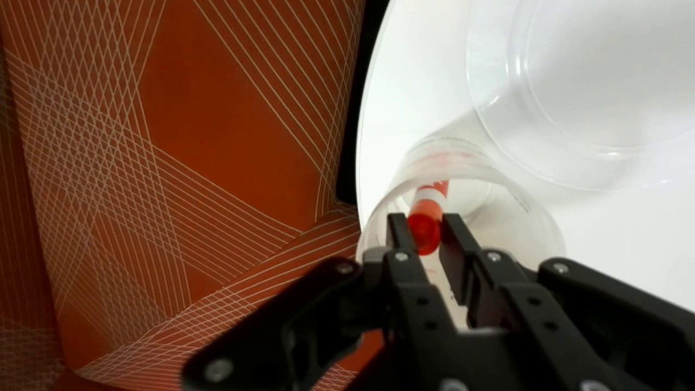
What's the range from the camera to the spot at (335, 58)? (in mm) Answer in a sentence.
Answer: The spot at (335, 58) lies at roughly 555 mm from the camera.
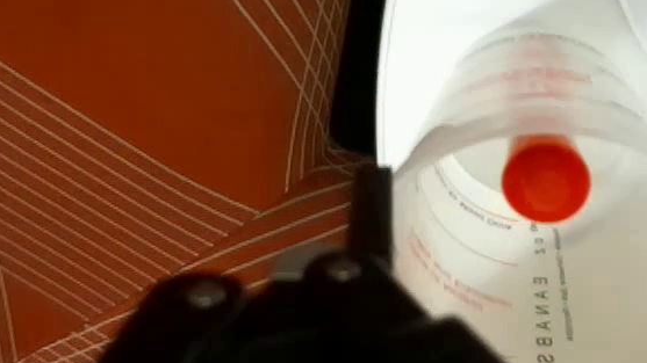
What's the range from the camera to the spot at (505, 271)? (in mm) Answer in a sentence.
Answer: The spot at (505, 271) lies at roughly 280 mm from the camera.
